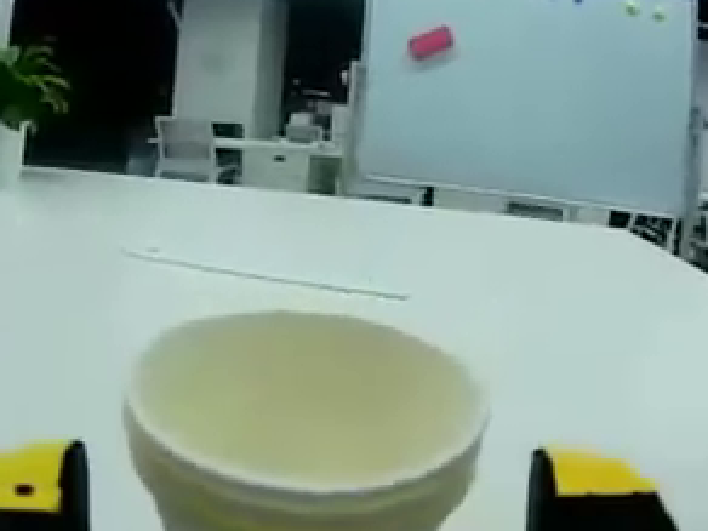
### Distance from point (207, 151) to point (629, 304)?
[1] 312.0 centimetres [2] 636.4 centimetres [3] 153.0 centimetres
1

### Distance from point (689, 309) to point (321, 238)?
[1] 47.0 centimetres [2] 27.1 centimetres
1

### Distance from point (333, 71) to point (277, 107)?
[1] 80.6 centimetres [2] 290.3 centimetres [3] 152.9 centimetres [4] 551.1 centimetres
1

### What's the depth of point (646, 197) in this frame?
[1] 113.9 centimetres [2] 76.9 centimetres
1

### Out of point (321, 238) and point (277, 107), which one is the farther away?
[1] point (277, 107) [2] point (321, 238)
1

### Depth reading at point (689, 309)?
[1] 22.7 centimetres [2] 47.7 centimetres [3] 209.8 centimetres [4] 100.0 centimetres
2

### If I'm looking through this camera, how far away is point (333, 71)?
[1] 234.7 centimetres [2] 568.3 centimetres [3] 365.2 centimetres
2

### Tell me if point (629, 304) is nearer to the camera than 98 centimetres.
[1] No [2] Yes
2

